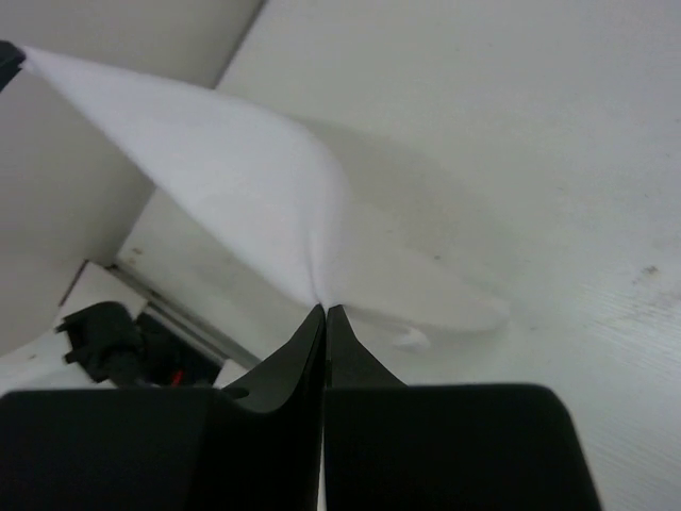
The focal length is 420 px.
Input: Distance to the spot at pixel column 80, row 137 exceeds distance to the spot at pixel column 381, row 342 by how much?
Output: about 22.5 cm
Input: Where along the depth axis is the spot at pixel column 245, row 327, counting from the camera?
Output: about 56.0 cm
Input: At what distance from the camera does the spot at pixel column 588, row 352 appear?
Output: about 38.0 cm
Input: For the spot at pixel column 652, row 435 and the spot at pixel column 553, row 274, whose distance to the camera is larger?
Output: the spot at pixel column 553, row 274
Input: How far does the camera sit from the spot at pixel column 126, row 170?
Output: about 77.3 cm
